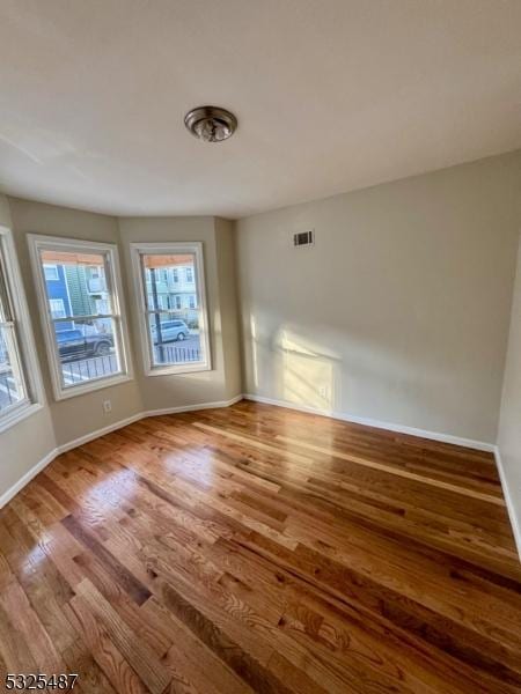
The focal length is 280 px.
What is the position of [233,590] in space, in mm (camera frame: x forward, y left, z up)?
(1453, 139, -1249)

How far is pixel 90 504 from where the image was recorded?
2115mm

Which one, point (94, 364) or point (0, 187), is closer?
point (0, 187)

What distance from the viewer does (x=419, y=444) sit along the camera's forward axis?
2688mm

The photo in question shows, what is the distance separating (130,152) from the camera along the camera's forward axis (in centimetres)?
182

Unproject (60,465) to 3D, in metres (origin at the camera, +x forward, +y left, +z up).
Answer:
(2.65, 1.87, -1.11)

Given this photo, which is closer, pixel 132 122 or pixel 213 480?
pixel 132 122

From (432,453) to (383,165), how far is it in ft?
8.11

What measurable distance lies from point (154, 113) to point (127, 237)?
2.06 m

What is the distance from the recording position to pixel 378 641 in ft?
4.00

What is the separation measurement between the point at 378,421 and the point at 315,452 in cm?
87

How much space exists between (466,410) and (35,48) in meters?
3.51

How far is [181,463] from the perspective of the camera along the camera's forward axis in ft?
8.50

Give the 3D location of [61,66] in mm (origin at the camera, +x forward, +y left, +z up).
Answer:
(1149, 805, 1138)

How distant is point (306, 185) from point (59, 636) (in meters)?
3.36

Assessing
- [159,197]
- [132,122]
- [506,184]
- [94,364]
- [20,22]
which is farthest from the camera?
[94,364]

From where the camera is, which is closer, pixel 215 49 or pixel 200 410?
pixel 215 49

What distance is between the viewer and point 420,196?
2477mm

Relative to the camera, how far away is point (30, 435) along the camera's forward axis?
2.52m

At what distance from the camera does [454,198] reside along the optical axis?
2.35 m

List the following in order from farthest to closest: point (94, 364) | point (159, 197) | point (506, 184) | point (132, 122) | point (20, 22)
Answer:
point (94, 364) > point (159, 197) > point (506, 184) > point (132, 122) > point (20, 22)

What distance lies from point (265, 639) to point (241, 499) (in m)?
0.88

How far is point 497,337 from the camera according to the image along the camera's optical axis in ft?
7.64
